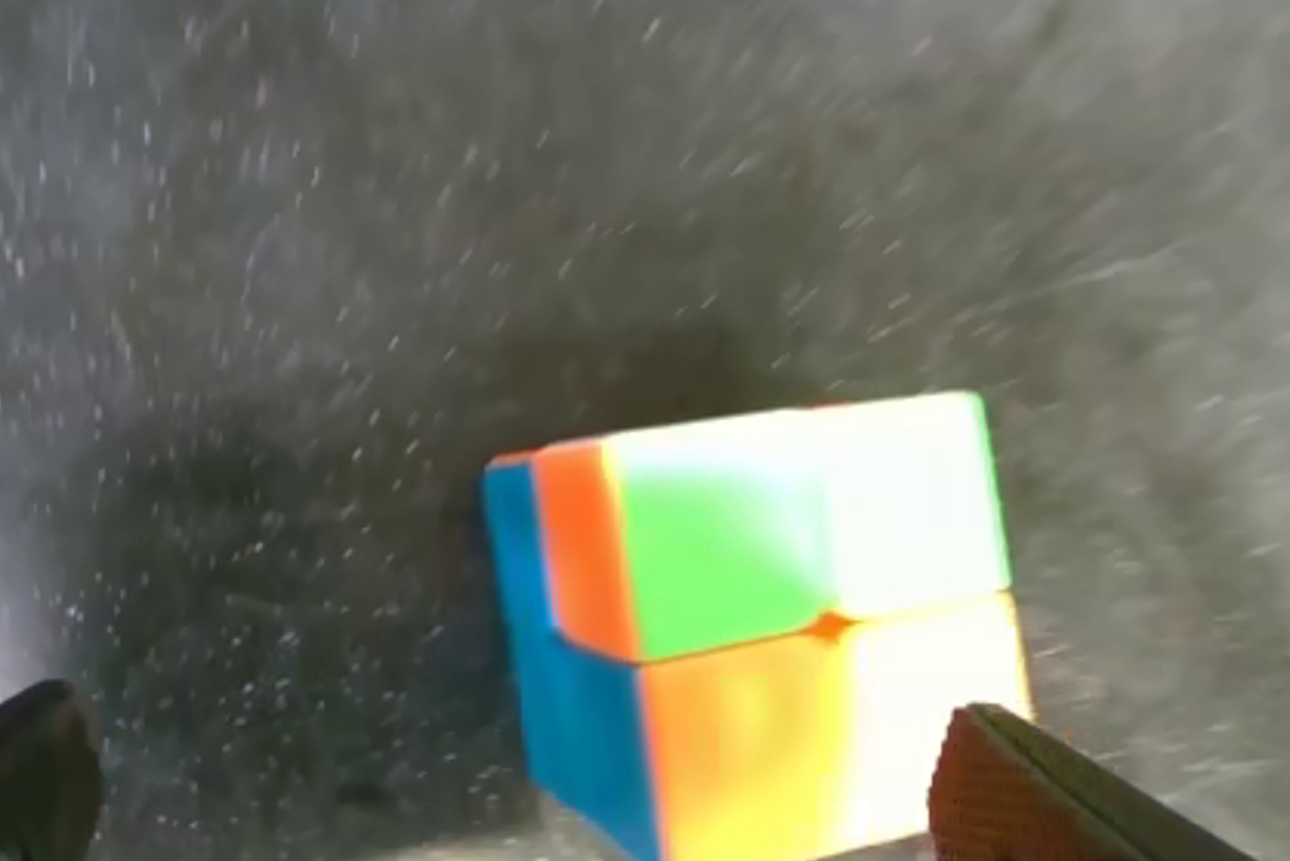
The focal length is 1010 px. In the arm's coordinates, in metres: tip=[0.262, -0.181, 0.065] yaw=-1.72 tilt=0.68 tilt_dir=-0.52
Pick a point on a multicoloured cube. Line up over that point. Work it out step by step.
Multicoloured cube: at (751, 631)
Where the gripper would land: (413, 648)
Offset right in the image ≈ 0.029 m
Offset up in the image ≈ 0.007 m
Image right, in the arm's axes = (cos(yaw), sin(yaw)) = (cos(-1.72), sin(-1.72)) = (-0.149, -0.989)
Image up, in the arm's axes = (-sin(yaw), cos(yaw)) = (0.989, -0.149)
Move = offset right × image right + offset up × image up = 0.029 × (-0.149, -0.989) + 0.007 × (0.989, -0.149) = (0.003, -0.030) m
Target = tip + move = (0.262, -0.181) + (0.003, -0.030) = (0.265, -0.211) m
Distance to move = √(0.003² + (-0.030)²) = 0.030 m
Already lined up (within 0.02 m)? 0.030 ≥ 0.02, so no
